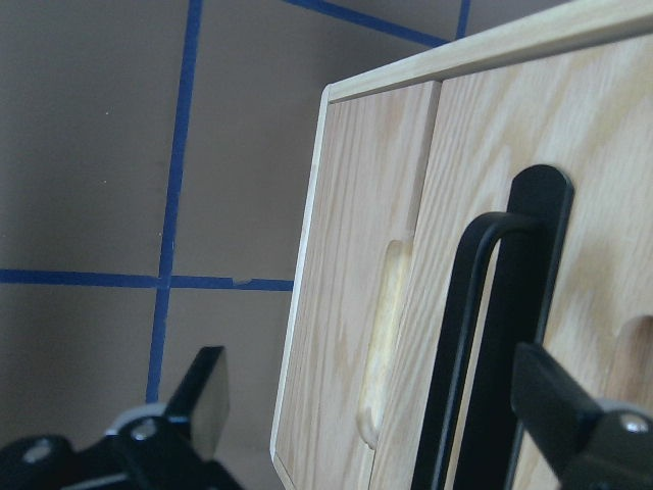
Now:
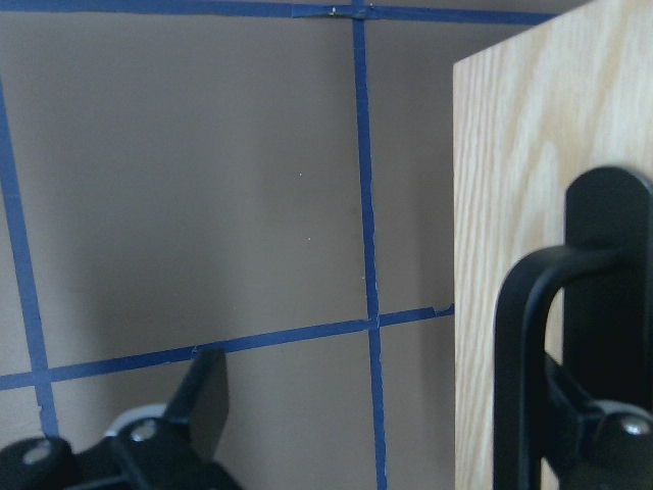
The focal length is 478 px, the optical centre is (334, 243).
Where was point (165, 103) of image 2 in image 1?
out of view
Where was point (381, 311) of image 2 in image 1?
[173, 272]
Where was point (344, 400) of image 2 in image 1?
[117, 356]
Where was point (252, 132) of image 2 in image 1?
[58, 56]
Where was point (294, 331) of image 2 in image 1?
[71, 273]
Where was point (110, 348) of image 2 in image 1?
out of view
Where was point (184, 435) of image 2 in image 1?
on the gripper
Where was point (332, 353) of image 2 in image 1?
[111, 305]
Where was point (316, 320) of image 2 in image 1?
[99, 267]
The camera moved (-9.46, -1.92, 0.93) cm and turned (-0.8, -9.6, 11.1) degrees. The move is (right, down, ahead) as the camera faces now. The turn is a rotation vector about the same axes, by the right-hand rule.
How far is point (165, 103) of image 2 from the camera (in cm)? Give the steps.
Same point in image 1: out of view, so can't triangulate
Depth ≈ 32.1 cm
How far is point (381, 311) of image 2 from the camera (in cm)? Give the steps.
Same point in image 1: (173, 272)
Lens distortion: small
Corrected for the turn = (173, 272) rotated by (0.8, 9.6, -11.1) degrees = (265, 286)
Disparity in x = 265 − 381 = -116 px
Pixels from centre = 265 − 334 = -69 px
Depth = (focal length × move right − pixels from centre × move ahead) ÷ disparity = (478 × (-9.46) − (-69) × 0.93) ÷ (-116) = (-4521.88 − (-64.17)) ÷ (-116) = -4457.71 ÷ (-116) = 38.4 cm
